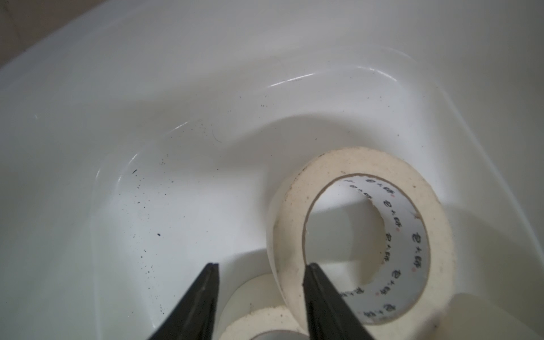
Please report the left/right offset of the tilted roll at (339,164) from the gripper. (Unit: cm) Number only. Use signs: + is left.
-4.6

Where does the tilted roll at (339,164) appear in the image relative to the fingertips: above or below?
above

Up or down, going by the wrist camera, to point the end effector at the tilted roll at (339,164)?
up

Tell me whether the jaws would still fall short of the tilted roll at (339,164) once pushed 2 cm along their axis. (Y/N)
Y

